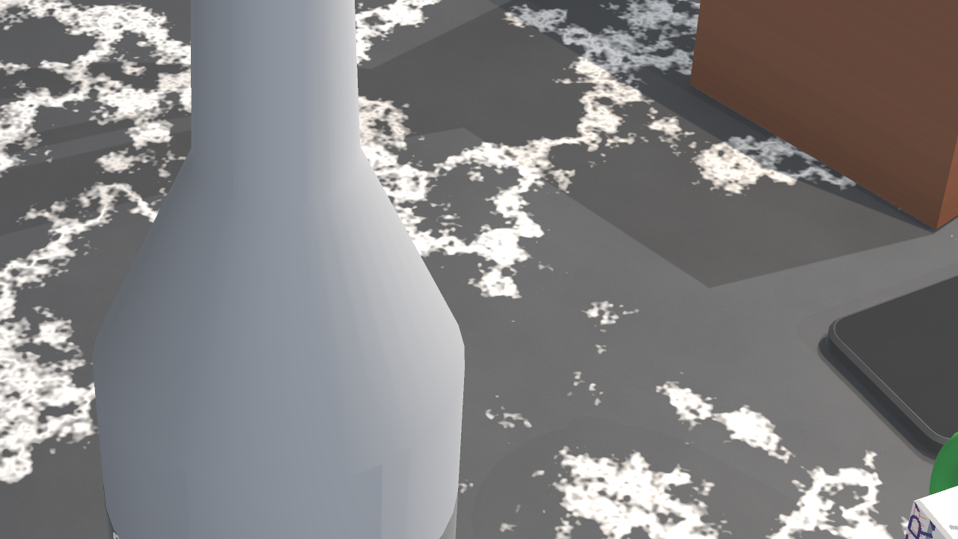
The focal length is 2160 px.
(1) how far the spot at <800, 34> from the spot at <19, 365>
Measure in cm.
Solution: My estimate is 30.5cm.
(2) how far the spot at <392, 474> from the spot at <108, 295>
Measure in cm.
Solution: My estimate is 33.4cm.
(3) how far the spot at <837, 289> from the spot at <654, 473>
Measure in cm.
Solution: My estimate is 11.7cm.
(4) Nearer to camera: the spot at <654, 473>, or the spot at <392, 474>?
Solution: The spot at <392, 474> is closest.
